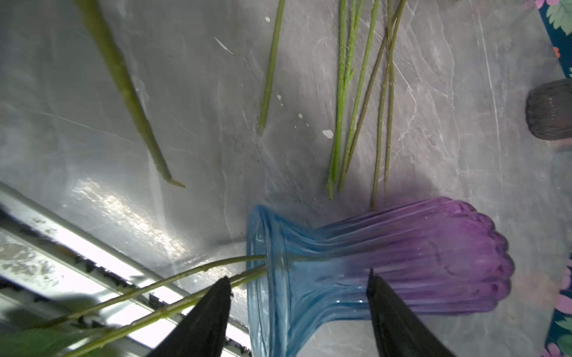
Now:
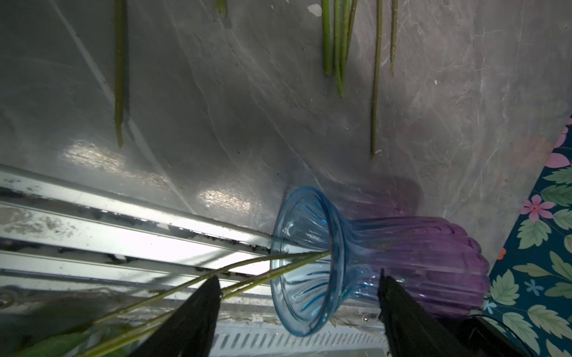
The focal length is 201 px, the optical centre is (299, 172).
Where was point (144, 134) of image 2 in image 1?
[165, 202]
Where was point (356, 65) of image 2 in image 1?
[356, 178]
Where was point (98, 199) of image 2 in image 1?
[99, 252]
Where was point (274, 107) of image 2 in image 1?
[281, 199]
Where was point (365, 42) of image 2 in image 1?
[366, 162]
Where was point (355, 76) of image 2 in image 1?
[354, 186]
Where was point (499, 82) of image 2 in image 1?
[489, 213]
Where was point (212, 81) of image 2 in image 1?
[235, 170]
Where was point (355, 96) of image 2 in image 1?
[354, 203]
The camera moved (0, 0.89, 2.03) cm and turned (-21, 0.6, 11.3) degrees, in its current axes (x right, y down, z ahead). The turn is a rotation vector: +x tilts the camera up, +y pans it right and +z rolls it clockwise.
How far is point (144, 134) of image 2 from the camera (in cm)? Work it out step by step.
Match in image 1: (165, 202)
Lens distortion: small
Corrected for the turn = (165, 202) rotated by (21, -0.6, -11.3) degrees = (165, 154)
Disparity in x = 165 - 144 = 21 px
Pixels from centre = 165 - 299 = -134 px
Depth = (focal length × move right - pixels from centre × move ahead) / disparity = (201 × 0 - (-134) × 2.03) / 21 = (0 - (-272.02)) / 21 = 272.02 / 21 = 13.0 cm
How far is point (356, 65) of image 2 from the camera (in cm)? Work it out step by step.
Match in image 1: (356, 178)
Lens distortion: small, but non-square pixels can throw off triangulation
Estimated depth ≈ 19.6 cm
